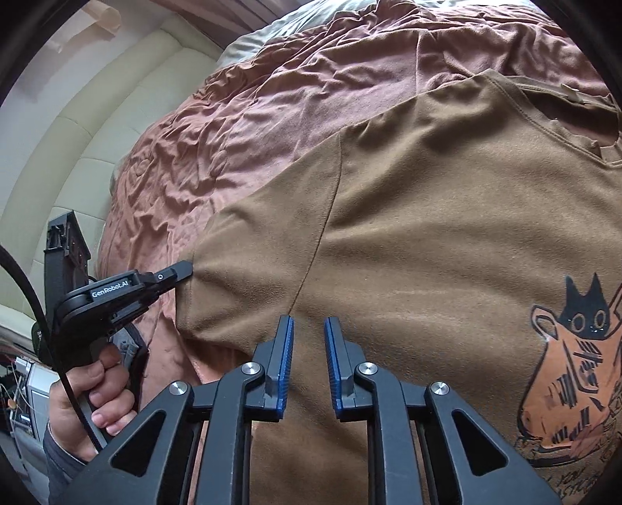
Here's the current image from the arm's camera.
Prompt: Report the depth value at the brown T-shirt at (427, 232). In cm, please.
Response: The brown T-shirt at (427, 232) sits about 14.9 centimetres away.

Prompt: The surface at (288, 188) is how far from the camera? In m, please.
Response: 0.219 metres or so.

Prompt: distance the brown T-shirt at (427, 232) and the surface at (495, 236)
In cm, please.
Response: About 4.7 centimetres.

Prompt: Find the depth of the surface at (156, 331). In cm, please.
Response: 27.7 centimetres.

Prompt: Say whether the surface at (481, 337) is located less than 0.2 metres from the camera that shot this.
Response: yes

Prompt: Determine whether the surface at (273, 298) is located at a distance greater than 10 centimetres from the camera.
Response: yes

